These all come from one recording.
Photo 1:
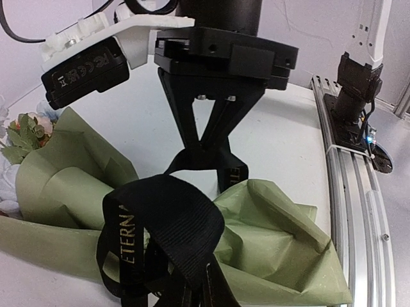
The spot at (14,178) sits 15.3 cm from the camera.
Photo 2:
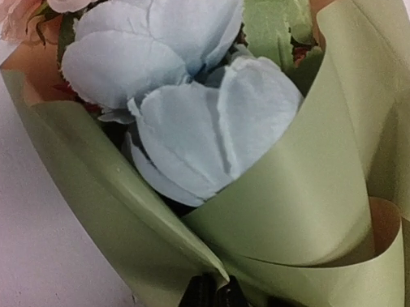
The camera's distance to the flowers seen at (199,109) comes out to 5.9 cm.
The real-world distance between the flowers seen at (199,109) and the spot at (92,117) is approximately 2.8 cm.
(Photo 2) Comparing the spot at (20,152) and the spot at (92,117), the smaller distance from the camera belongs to the spot at (92,117).
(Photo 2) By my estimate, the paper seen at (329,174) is 6.3 cm from the camera.
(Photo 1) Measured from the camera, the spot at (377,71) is 27.7 cm away.
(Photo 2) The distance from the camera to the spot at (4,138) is 11.6 cm.
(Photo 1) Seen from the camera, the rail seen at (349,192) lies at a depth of 26.6 cm.
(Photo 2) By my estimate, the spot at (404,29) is 10.9 cm from the camera.
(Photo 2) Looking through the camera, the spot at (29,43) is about 10.1 cm away.
